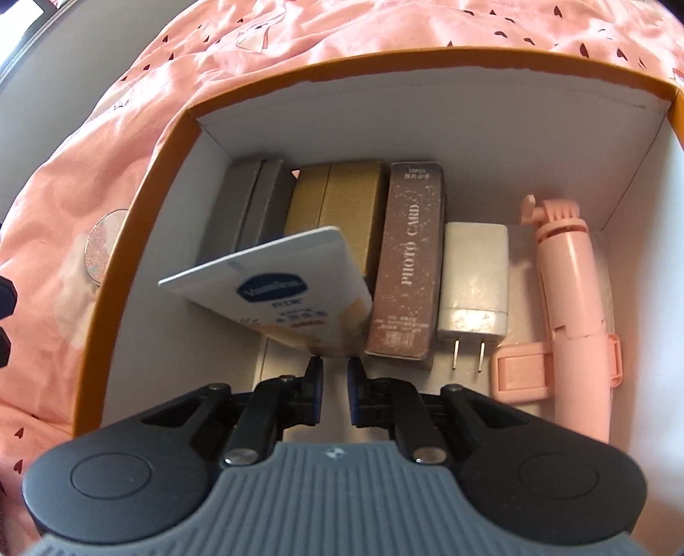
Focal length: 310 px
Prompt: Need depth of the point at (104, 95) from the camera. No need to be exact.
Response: Depth: 36 centimetres.

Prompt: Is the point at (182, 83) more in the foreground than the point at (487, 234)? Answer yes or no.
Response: no

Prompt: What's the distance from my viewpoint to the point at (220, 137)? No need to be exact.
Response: Somewhere near 14 centimetres.

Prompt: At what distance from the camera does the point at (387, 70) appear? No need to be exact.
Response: 9 centimetres from the camera.

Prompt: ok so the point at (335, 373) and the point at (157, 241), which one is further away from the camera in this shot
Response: That's the point at (335, 373).

